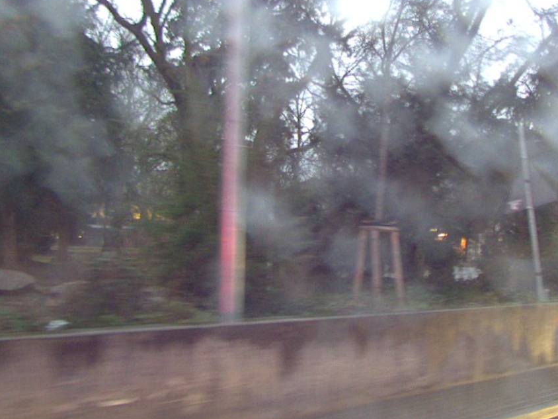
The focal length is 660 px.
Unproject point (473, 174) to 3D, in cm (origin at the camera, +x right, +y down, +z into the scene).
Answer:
(361, -62, 1220)

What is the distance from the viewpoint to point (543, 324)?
7.90 metres

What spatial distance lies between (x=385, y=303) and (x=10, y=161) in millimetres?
11971

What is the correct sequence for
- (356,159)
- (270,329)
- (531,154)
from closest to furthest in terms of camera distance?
1. (270,329)
2. (531,154)
3. (356,159)

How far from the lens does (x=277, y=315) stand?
28.5 feet

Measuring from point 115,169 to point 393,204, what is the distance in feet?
60.6

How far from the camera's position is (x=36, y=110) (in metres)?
19.8

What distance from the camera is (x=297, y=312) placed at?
918 cm

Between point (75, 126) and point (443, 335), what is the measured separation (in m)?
17.3

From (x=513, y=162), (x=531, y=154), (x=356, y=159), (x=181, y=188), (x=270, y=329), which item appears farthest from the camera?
(x=356, y=159)

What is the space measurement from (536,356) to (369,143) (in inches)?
269

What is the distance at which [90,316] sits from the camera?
6.68 metres

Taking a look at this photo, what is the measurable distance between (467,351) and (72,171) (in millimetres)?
15745

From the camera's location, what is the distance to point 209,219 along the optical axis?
9119mm

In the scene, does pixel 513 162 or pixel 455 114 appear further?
pixel 455 114

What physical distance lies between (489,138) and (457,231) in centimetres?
312

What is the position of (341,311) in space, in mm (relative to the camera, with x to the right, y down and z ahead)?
(914, 1434, 9482)

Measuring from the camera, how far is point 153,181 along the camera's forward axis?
10349mm

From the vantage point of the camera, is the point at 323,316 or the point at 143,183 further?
the point at 143,183

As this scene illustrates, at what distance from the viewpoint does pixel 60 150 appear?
1917cm

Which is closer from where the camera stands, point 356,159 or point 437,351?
point 437,351

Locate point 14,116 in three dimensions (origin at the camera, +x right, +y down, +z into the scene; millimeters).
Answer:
(-7604, -2570, 19190)

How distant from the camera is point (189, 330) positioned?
20.6ft
